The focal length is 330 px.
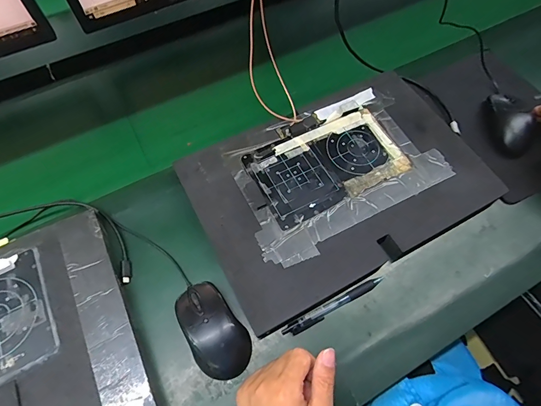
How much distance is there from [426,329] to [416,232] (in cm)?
11.7

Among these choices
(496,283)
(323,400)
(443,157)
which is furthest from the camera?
(443,157)

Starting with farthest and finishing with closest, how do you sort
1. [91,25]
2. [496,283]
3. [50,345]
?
[91,25] → [496,283] → [50,345]

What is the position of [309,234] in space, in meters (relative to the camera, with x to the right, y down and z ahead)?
(0.050, 0.040, 0.427)

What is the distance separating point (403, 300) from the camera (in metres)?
0.414

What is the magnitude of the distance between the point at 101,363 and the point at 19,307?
12.0 centimetres

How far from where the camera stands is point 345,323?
39.9cm

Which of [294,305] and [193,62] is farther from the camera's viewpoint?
[193,62]

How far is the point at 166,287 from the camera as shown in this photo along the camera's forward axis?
424 mm

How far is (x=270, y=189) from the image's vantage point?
1.490 ft

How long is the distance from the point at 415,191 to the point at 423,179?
0.91 inches

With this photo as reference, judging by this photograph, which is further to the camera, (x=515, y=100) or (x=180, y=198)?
(x=515, y=100)

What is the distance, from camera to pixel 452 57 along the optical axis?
21.86 inches

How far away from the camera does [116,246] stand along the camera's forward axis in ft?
1.445

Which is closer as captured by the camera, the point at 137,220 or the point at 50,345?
the point at 50,345

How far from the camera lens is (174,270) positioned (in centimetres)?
43.3

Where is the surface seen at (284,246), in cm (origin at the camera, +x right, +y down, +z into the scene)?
(1.7, 5.4, 41.8)

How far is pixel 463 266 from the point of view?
1.414 feet

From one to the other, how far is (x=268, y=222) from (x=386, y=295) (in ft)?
0.568

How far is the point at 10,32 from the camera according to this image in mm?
544

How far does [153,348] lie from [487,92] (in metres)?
0.619

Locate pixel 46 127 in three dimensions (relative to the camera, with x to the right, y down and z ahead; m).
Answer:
(-0.476, -0.160, 0.711)

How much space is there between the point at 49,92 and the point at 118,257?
464 mm
